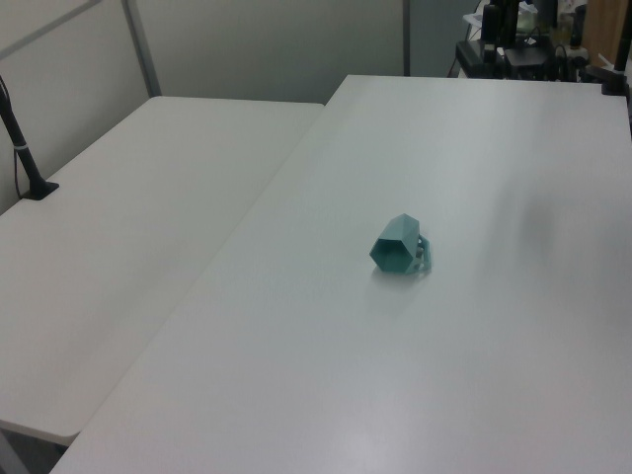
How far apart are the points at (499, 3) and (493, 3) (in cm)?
1.1
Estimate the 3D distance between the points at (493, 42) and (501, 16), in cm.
4.6
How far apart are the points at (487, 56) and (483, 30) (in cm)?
5.6
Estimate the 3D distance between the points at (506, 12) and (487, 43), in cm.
6.2
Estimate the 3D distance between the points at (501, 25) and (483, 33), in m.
0.04
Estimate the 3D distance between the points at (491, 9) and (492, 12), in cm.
0.5
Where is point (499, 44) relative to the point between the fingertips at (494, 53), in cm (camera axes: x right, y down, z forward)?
1.8, -2.6, 3.0
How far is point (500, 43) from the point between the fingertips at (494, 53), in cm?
4.4
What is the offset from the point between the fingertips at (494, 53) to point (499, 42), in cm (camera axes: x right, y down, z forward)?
1.8, -2.9, 2.8
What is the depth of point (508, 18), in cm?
111.3
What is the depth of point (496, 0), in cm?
104.0
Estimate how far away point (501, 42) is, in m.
1.15
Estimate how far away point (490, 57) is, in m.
1.08
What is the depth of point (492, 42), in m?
1.06
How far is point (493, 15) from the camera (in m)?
1.02
